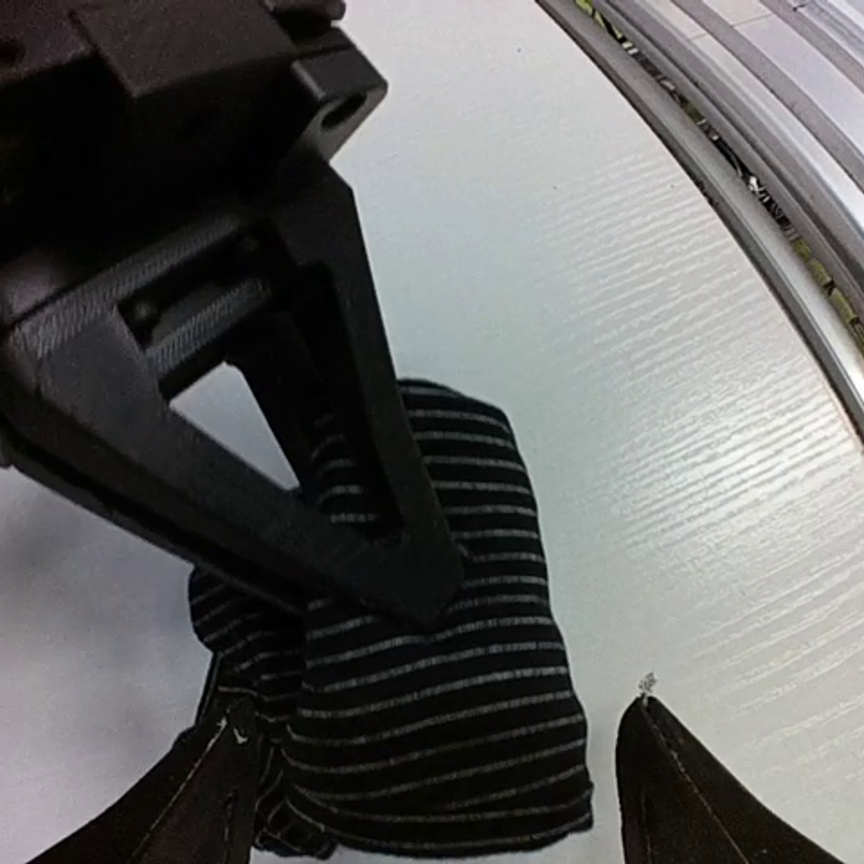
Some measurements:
Operator: How far must the fingertips go to be at the striped cloth seen at column 422, row 746? A rough figure will do.
Robot: 3 millimeters
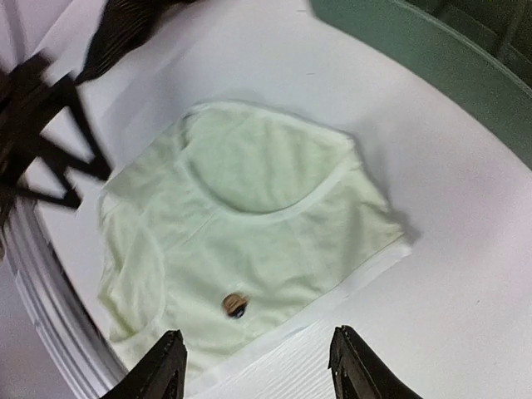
Operator: How far must the fingertips go to be at the dark striped cloth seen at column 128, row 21? A rough figure will do.
Robot: 340 millimeters
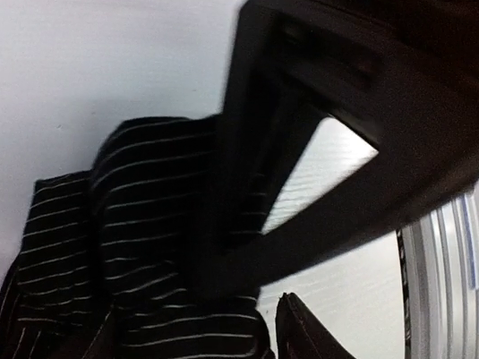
Operator: How far must the fingertips go to be at the striped cloth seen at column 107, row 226? A rough figure will do.
Robot: 45 millimeters
